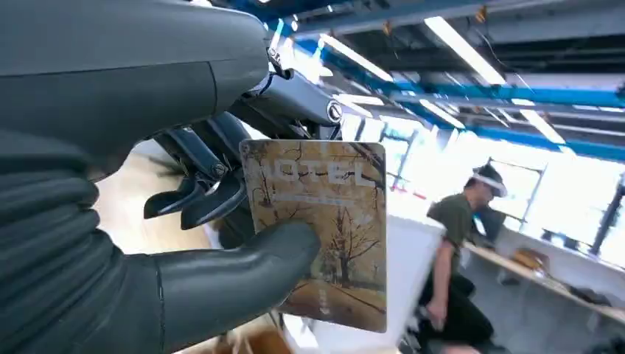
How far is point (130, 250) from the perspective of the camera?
2.079 ft

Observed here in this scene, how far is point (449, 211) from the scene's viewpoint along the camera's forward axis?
187.9cm

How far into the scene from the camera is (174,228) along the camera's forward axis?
2.767ft
